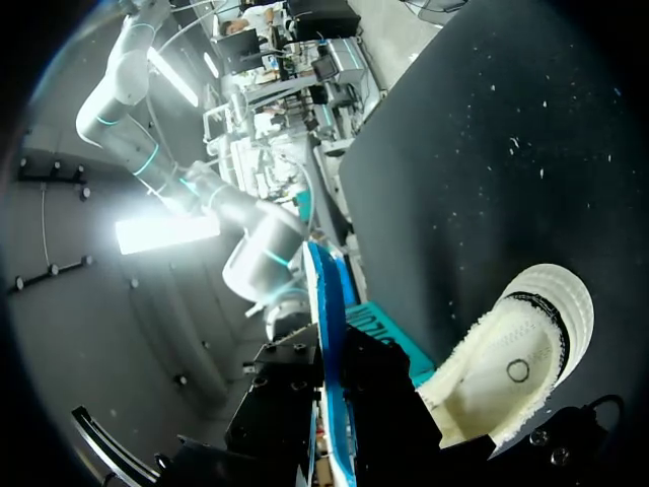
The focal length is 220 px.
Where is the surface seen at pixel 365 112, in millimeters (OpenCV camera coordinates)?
(322, -1253, 1659)

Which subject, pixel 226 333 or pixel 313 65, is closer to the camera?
pixel 313 65

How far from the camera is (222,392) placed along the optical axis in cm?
273.4

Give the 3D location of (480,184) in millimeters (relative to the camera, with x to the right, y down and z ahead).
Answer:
(111, -48, 126)

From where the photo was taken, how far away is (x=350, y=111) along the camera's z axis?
78.10 inches

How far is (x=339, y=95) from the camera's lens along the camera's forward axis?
1729 millimetres

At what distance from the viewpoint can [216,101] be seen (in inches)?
139.35

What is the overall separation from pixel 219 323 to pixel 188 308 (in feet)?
2.843

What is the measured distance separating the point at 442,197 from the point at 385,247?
8.72 inches

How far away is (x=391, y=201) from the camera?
0.307 meters

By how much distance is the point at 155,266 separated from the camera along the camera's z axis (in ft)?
7.330

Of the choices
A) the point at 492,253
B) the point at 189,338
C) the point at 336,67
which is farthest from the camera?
the point at 189,338

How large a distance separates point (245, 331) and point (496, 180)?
4.947 meters

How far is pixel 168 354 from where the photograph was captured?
2.049 m

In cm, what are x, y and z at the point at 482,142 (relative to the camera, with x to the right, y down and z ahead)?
(10.5, -7.3, 10.7)

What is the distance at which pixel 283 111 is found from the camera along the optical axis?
303.9 centimetres

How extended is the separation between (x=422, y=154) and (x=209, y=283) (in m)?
4.106

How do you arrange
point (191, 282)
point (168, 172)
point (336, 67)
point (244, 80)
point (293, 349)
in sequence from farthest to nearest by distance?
point (191, 282) > point (244, 80) > point (336, 67) > point (168, 172) > point (293, 349)

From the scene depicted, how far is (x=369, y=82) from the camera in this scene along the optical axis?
132.6 cm

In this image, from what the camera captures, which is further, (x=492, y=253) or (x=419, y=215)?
(x=419, y=215)

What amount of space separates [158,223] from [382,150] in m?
2.448

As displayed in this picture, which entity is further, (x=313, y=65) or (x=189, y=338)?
(x=189, y=338)

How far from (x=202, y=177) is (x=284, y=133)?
328.0 centimetres
